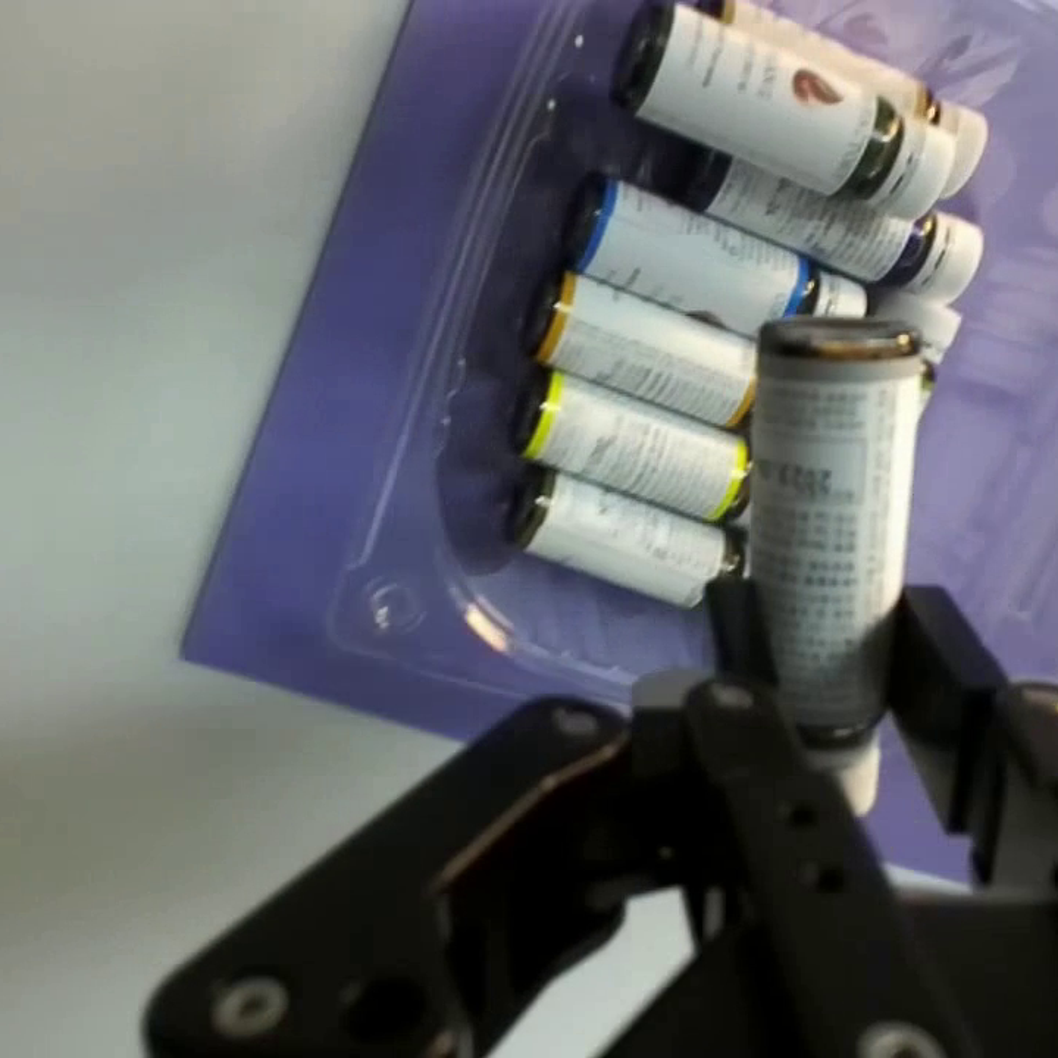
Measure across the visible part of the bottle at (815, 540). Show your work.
Physical size ≈ 2.3 cm
Endpoints: (747, 532), (906, 551)
Apparent size = √((906 − 747)² + (551 − 532)²) = 160 px
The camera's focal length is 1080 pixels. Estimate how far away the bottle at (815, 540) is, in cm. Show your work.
Depth = focal length × physical size ÷ apparent size = 1080 × 2.3 ÷ 160 = 15.5 cm
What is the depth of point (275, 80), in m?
0.253
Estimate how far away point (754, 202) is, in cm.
26.0
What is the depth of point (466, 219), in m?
0.270
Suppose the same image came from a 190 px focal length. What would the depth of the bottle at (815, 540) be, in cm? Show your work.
Depth = focal length × physical size ÷ apparent size = 190 × 2.3 ÷ 160 = 2.7 cm
